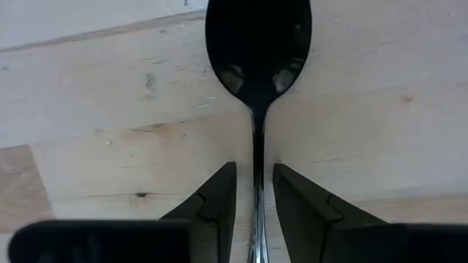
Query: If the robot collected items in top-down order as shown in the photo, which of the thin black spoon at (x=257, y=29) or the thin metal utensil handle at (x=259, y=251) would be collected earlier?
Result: The thin black spoon.
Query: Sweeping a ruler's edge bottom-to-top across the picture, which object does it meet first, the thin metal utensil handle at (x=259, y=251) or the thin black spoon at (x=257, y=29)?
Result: The thin metal utensil handle.
